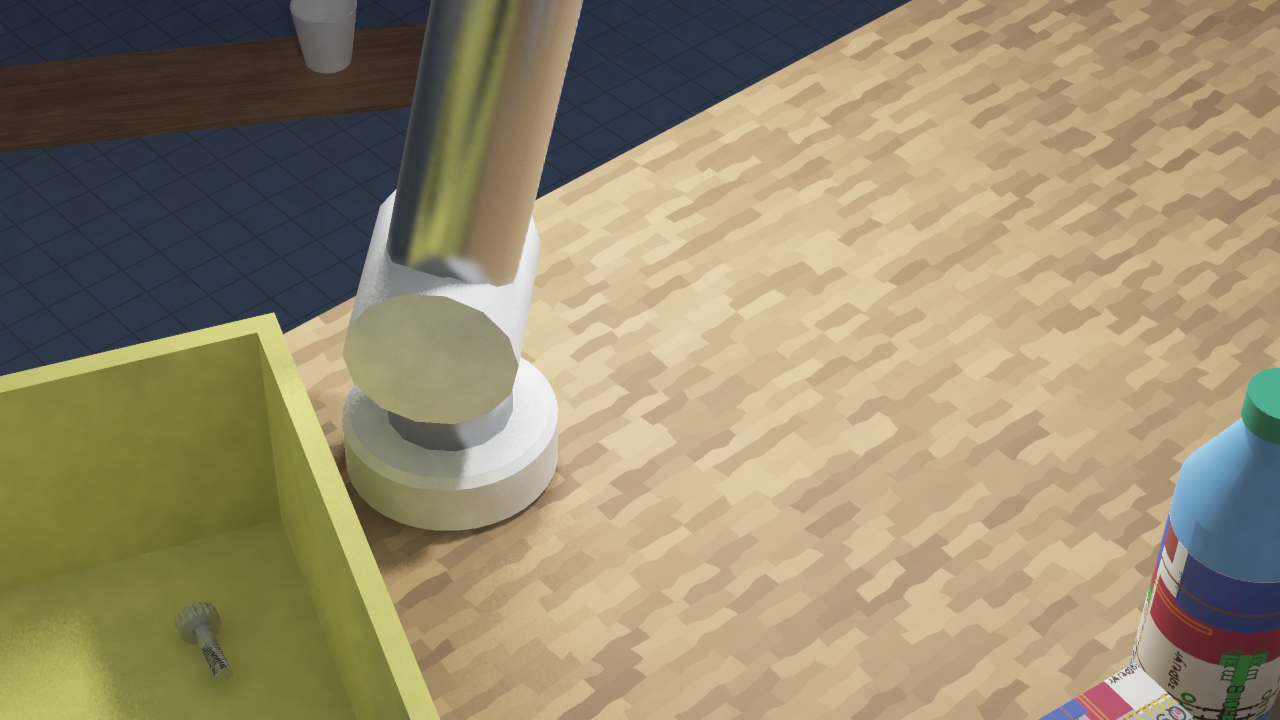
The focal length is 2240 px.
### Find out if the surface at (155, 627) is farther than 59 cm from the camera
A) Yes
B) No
A

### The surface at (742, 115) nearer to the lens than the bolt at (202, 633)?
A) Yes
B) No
B

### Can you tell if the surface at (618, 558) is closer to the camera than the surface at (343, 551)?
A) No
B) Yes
A

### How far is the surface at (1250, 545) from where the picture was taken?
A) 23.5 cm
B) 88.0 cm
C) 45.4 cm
B

